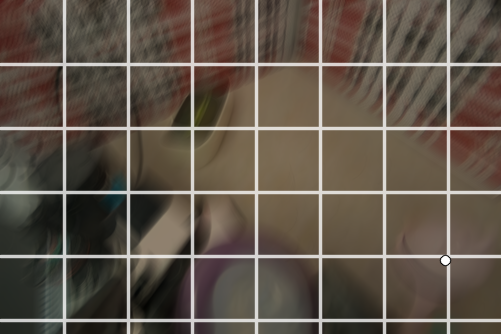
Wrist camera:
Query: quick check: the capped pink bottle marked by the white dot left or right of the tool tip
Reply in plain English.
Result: Right!
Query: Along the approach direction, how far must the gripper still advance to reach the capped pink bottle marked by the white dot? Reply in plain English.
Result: 9.9 centimeters or so.
